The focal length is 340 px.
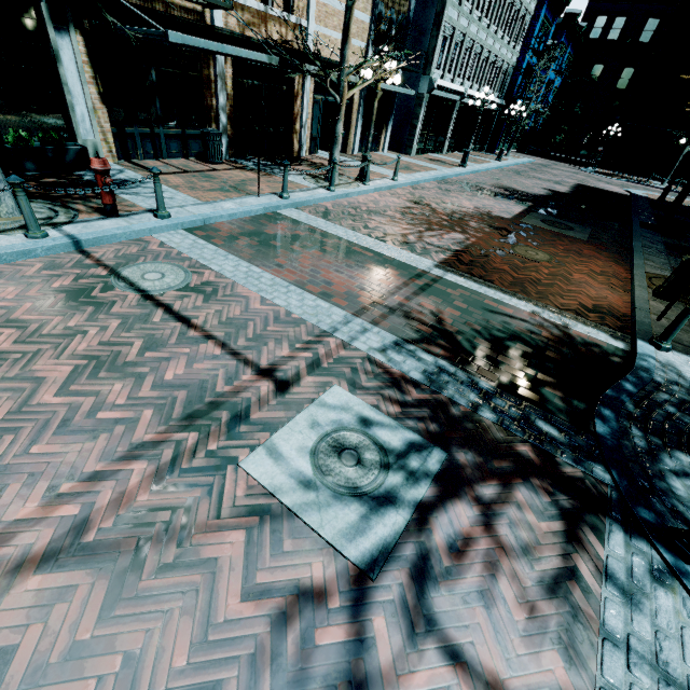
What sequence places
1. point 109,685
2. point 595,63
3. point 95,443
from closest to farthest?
point 109,685 < point 95,443 < point 595,63

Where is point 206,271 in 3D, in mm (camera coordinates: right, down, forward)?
(-2196, -1171, 5469)

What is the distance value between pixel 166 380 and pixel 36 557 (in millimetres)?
1666

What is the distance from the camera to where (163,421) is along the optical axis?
122 inches

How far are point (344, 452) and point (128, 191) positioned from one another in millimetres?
7877

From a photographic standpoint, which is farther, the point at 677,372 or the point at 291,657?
the point at 677,372

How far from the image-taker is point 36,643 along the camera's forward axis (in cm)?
185

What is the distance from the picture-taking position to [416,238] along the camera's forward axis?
8.35m

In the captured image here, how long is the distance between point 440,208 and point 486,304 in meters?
6.51

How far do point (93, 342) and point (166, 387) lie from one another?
115 cm

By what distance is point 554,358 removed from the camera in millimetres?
4887

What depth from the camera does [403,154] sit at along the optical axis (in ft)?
66.9

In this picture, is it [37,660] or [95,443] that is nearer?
[37,660]

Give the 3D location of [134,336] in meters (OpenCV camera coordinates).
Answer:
(-2.42, -0.09, 3.96)

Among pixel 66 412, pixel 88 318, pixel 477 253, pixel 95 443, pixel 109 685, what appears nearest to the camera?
pixel 109 685

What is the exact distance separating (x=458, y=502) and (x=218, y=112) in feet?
42.5

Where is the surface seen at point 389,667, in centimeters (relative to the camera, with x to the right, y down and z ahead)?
(26, 185, 197)

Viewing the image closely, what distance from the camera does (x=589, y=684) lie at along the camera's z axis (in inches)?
80.7

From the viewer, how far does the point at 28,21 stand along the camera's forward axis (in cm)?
705

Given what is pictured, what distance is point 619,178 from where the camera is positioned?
29.6m

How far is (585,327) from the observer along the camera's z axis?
229 inches

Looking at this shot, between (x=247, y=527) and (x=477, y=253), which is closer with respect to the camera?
(x=247, y=527)

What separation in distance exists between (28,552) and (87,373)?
1704mm
